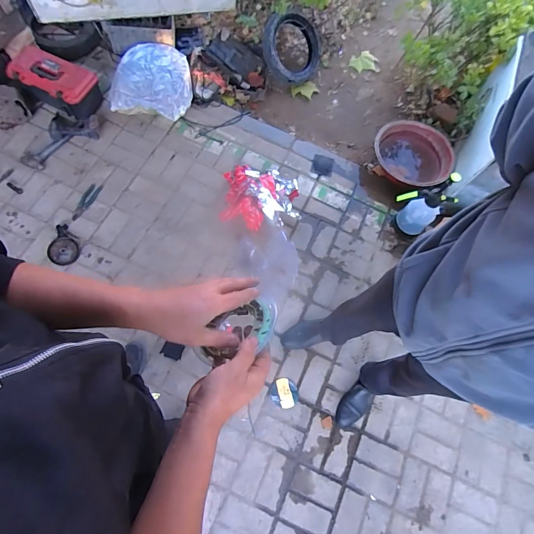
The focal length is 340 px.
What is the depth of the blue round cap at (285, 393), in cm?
137.9
